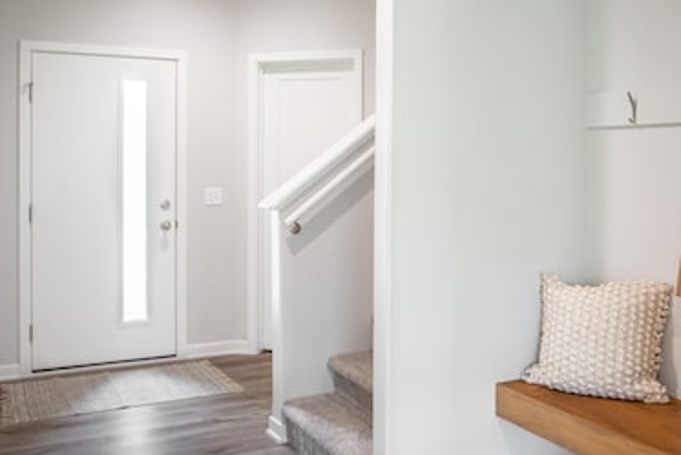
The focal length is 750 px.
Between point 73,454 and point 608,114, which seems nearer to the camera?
point 608,114

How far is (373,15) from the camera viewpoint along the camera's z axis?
4.92m

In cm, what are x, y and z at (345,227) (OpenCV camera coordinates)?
(3, 0, 388)

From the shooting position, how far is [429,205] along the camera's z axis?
2.70 meters

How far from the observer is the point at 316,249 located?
3.80 metres

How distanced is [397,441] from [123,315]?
2873mm

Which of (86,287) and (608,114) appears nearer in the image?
(608,114)

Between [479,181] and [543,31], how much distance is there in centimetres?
66

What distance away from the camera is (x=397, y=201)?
2.64 metres

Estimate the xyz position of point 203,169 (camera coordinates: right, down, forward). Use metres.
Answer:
(-0.93, -0.41, 5.22)

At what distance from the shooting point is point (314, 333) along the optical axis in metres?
3.77

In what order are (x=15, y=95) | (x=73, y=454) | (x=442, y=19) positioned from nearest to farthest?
(x=442, y=19) → (x=73, y=454) → (x=15, y=95)

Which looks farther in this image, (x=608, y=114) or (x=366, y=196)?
(x=366, y=196)

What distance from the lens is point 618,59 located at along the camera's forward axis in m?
2.84

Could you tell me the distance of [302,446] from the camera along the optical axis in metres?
3.45

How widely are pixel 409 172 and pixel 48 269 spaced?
3084 mm

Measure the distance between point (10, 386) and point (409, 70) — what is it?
3.32 m

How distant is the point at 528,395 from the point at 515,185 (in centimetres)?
78

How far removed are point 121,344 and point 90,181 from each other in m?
1.08

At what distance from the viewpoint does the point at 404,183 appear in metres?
2.64

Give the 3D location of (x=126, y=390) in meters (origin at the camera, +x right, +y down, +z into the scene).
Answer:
(-1.22, 0.93, 4.51)

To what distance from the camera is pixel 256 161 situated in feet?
17.3

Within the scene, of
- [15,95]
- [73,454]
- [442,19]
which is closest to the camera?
[442,19]
